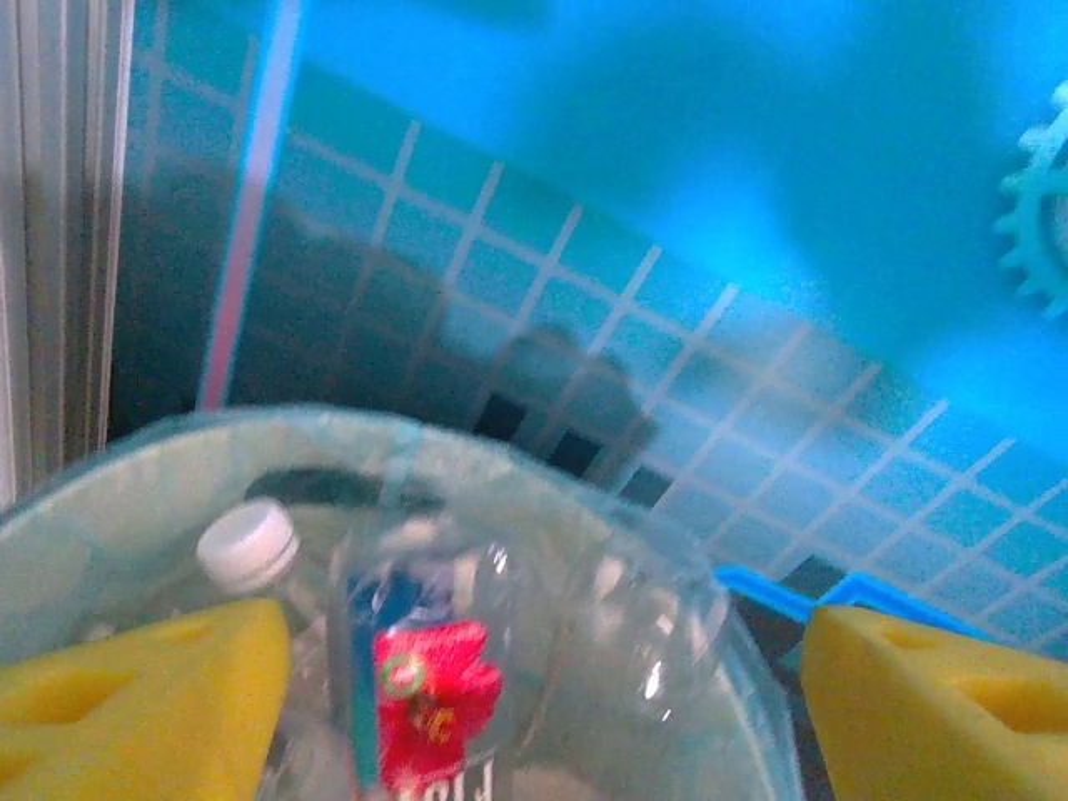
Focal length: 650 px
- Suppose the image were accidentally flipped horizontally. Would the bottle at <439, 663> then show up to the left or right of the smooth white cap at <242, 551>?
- Left
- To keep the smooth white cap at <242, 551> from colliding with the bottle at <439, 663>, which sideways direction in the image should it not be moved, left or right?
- Right
